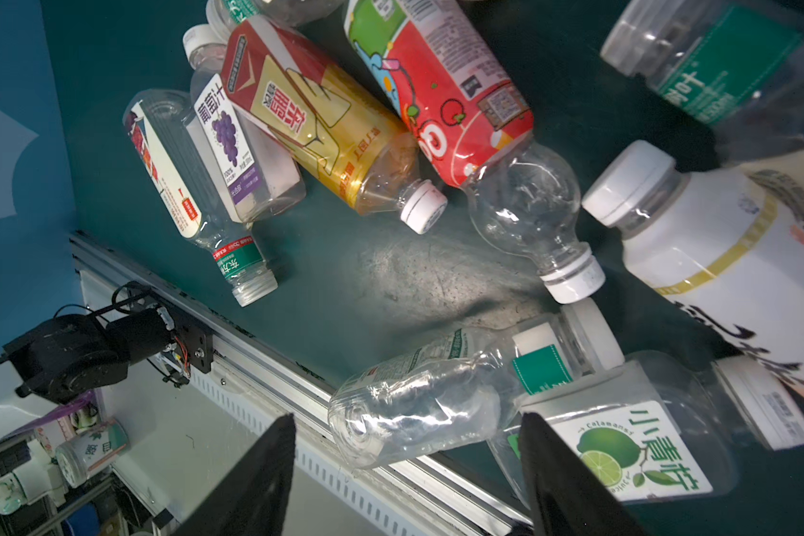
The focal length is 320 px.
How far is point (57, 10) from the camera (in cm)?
44.5
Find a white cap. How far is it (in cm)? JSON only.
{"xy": [643, 164], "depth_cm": 15.0}
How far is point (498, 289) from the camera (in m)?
0.243
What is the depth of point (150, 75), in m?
0.372
